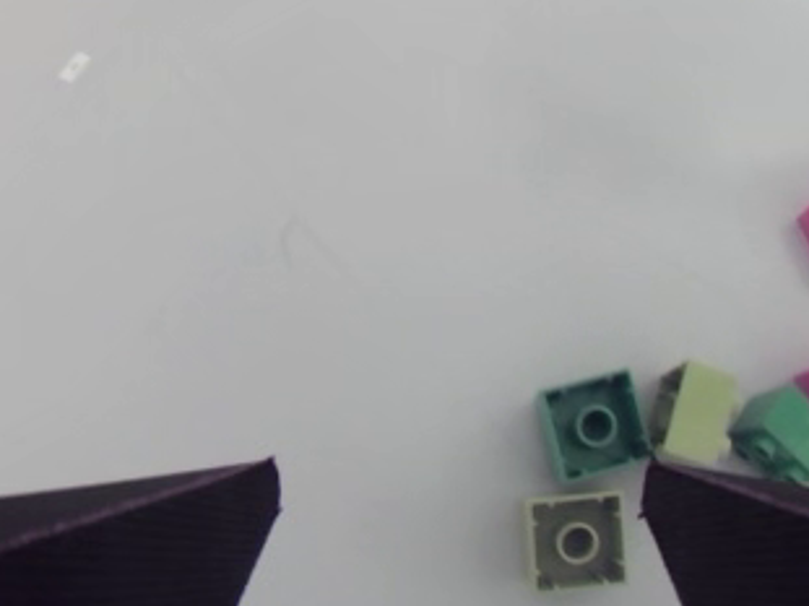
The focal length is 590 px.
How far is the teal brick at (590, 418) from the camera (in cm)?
19.2
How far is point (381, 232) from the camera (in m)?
0.226
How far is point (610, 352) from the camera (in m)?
0.212
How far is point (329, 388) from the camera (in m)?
0.212
